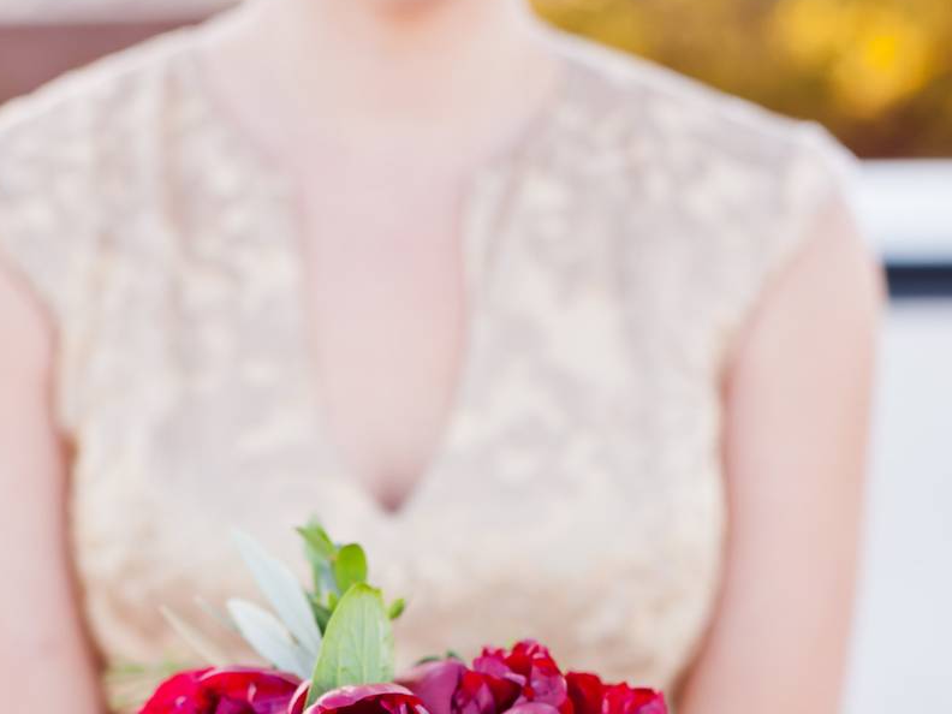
Input: Distance between the sage green leaf at column 355, row 643 and the green leaf at column 281, row 593 please
Output: around 5.4 cm
Input: Distance between pixel column 216, row 164 and pixel column 678, row 310 please
Output: around 23.0 cm
Input: Distance between pixel column 779, row 263 and pixel column 558, row 589 please
Output: around 18.4 cm
Input: Compute the depth of the sage green leaf at column 355, row 643 in camera coordinates.
Output: around 76.2 cm
Input: Give me the depth of the green leaf at column 281, row 593.
Output: around 80.9 cm
Input: What distance is pixel column 558, row 589 from the camera at?
Output: around 110.3 cm
